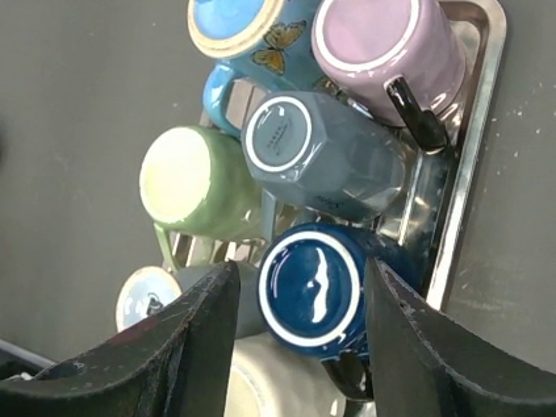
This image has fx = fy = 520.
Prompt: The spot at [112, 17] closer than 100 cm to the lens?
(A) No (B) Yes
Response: (B)

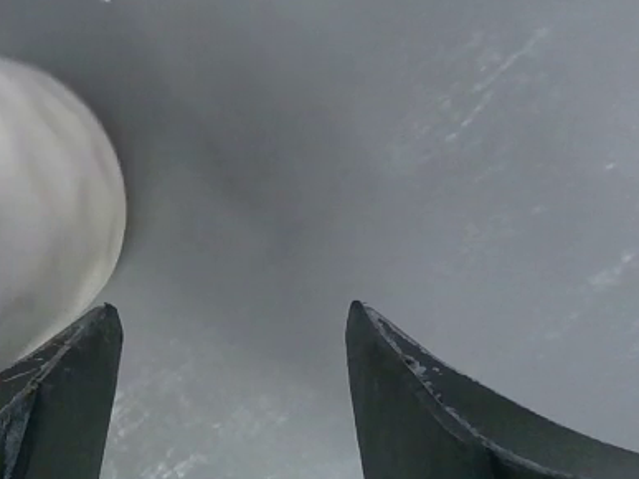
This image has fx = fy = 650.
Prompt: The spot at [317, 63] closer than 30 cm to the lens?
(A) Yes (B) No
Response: (A)

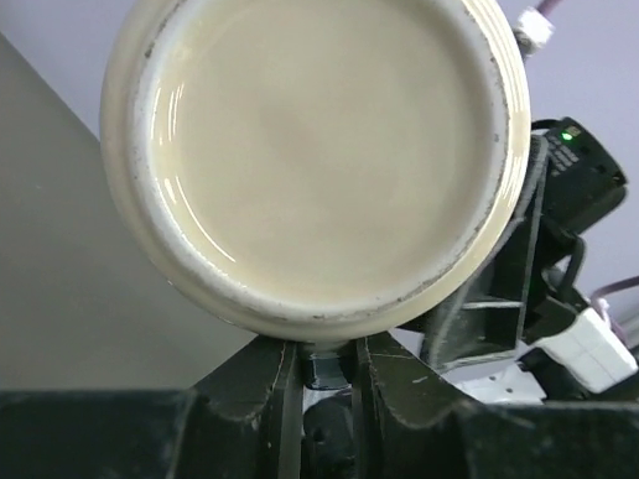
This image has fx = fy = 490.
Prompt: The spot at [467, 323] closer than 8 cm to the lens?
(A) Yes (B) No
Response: (B)

